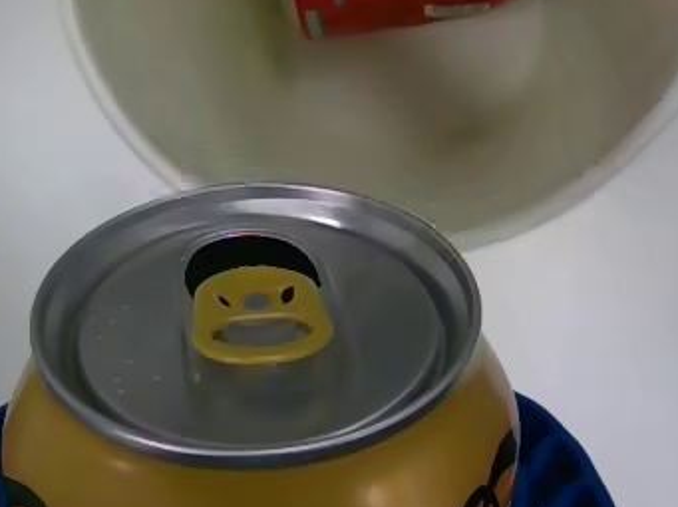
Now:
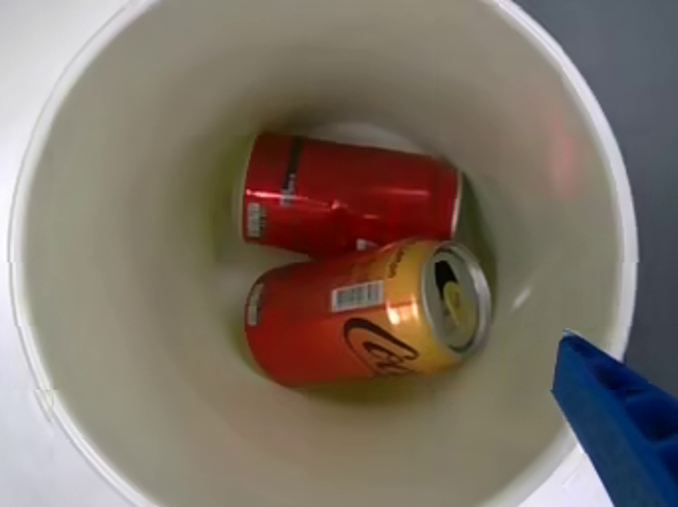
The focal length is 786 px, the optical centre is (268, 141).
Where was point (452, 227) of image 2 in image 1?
out of view
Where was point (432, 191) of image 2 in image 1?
out of view
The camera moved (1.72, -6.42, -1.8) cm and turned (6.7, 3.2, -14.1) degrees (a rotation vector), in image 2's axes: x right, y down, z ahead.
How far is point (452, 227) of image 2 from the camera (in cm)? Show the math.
Same point in image 1: out of view, so can't triangulate
Depth by eye ≈ 42.5 cm
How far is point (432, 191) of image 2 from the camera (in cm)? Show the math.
Same point in image 1: out of view, so can't triangulate
Depth by eye ≈ 42.8 cm
